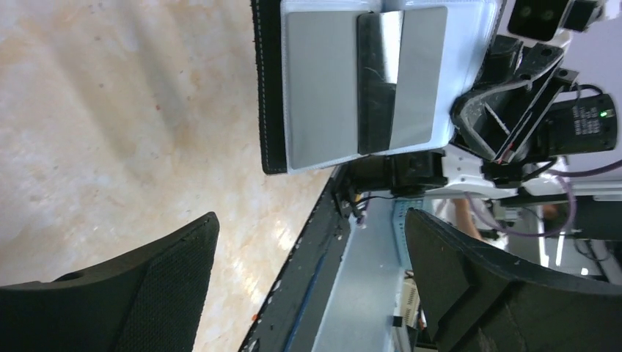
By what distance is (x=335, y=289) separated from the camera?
0.47 m

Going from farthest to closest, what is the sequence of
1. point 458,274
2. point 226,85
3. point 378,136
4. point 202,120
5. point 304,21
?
point 226,85
point 202,120
point 378,136
point 304,21
point 458,274

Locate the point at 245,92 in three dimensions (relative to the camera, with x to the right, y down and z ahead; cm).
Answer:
(-6.7, -7.9, 29.8)

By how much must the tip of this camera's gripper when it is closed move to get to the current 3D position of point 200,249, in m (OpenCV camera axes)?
(-0.044, 0.009, -0.029)

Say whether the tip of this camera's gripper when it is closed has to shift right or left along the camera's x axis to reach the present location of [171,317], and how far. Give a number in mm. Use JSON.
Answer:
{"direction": "left", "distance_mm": 45}

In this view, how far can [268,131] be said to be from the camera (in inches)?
7.14

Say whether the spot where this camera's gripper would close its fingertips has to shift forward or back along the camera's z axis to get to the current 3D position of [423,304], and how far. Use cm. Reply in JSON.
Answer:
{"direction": "back", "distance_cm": 2.4}

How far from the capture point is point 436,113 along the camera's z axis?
0.21 metres

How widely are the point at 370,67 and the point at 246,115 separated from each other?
149 mm

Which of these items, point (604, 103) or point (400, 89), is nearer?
point (400, 89)

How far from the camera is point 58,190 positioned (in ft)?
0.50

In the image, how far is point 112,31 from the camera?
182 millimetres

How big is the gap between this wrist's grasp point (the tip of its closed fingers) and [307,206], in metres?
0.26

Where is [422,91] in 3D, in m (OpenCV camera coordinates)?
(0.067, -0.054, 0.201)

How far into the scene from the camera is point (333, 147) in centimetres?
19.9

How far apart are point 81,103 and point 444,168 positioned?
0.47 m

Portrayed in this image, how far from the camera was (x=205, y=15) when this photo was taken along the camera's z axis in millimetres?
255

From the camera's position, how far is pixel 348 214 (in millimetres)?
522

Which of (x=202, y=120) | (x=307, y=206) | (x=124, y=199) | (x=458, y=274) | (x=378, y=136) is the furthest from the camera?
(x=307, y=206)

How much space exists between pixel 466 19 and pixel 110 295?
0.700 feet

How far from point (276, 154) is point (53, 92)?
0.11m

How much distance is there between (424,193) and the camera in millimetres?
498

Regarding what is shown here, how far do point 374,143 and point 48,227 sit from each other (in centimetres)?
18.3

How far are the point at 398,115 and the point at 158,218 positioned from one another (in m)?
0.17

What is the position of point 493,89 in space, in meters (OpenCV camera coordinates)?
(0.127, -0.062, 0.226)

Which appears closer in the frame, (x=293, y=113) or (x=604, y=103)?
(x=293, y=113)

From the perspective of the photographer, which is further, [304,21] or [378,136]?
[378,136]
